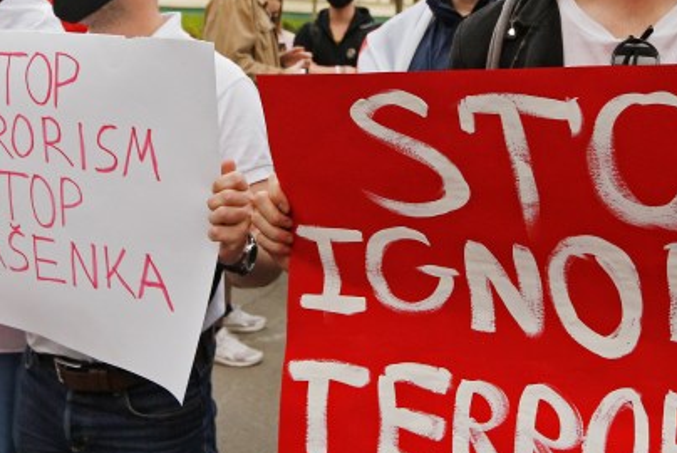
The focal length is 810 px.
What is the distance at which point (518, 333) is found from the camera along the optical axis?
138 cm

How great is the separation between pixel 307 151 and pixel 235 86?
29 centimetres

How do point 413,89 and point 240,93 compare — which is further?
point 240,93

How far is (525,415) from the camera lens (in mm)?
1375

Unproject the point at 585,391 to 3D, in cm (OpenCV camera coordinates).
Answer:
(39, 25, 134)

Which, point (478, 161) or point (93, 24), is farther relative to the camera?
point (93, 24)

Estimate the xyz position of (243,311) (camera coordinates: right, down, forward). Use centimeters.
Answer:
(-58, 50, 503)

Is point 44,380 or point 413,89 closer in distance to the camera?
point 413,89

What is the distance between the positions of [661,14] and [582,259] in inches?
17.8

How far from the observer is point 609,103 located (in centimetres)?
123

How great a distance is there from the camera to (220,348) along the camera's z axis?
14.5 ft

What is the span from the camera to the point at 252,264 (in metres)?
1.64

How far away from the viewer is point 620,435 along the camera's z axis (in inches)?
51.8

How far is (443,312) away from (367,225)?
0.20m

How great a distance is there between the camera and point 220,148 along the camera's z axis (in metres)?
1.61

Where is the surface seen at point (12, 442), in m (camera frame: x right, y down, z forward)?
(-0.84, 0.55, 2.14)

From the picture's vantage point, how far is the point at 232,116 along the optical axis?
1.63 metres

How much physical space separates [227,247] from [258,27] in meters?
3.10

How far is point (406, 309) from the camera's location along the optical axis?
146 centimetres

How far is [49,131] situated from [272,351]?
3056mm

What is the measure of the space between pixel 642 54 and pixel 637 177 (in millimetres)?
233
